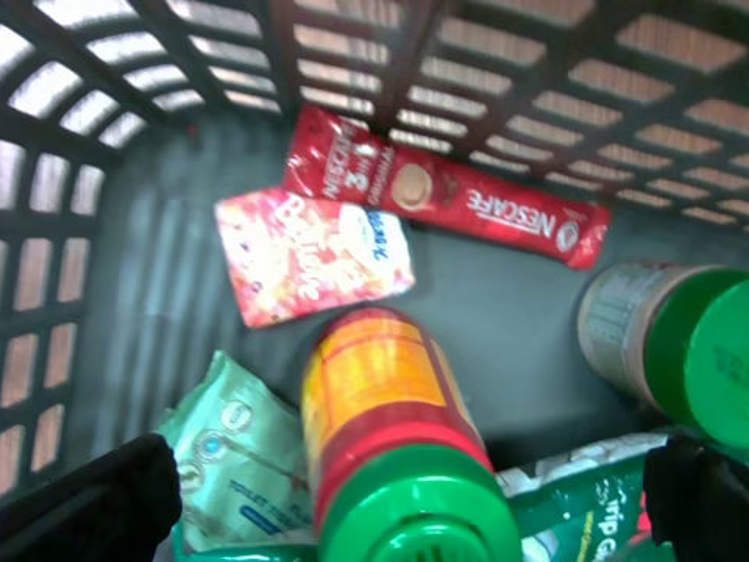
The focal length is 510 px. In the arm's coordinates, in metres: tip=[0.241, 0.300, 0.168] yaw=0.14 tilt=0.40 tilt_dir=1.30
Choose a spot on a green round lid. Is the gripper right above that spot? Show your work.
Green round lid: at (420, 509)
Spot straight below the gripper: (409, 447)
Offset right in the picture ≈ 0.001 m
Offset up in the picture ≈ -0.009 m
Picture right, in the arm's axes = (cos(yaw), sin(yaw)) = (cos(0.14), sin(0.14)) = (0.990, 0.140)
Picture up, in the arm's axes = (-sin(yaw), cos(yaw)) = (-0.140, 0.990)
Move = offset right × picture right + offset up × picture up = 0.001 × (0.990, 0.140) + (-0.009) × (-0.140, 0.990) = (0.002, -0.009) m
New position = tip + move = (0.241, 0.300) + (0.002, -0.009) = (0.243, 0.291) m
Length of the move = √(0.002² + (-0.009)²) = 0.009 m
Lined up (within 0.02 m)? 0.009 < 0.02, so yes
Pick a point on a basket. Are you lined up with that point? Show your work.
Basket: at (701, 111)
Spot straight below the gripper: (409, 447)
Offset right in the picture ≈ 0.085 m
Offset up in the picture ≈ 0.077 m
Picture right, in the arm's axes = (cos(yaw), sin(yaw)) = (cos(0.14), sin(0.14)) = (0.990, 0.140)
Picture up, in the arm's axes = (-sin(yaw), cos(yaw)) = (-0.140, 0.990)
Move = offset right × picture right + offset up × picture up = 0.085 × (0.990, 0.140) + 0.077 × (-0.140, 0.990) = (0.073, 0.088) m
New position = tip + move = (0.241, 0.300) + (0.073, 0.088) = (0.314, 0.388) m
Length of the move = √(0.073² + 0.088²) = 0.114 m
Lined up (within 0.02 m)? 0.114 ≥ 0.02, so no
